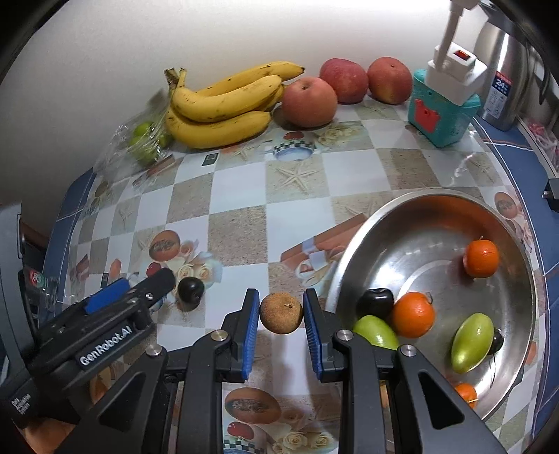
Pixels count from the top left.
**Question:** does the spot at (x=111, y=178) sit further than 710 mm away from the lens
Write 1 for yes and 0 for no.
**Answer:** 0

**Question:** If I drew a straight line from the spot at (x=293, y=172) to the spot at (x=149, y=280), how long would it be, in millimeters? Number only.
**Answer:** 180

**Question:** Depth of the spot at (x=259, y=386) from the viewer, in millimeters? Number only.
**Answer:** 157

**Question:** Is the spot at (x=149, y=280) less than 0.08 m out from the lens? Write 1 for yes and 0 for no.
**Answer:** 0

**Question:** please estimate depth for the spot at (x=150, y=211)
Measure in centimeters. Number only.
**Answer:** 26.2

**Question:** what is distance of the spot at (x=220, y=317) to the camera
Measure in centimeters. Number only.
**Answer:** 18.9

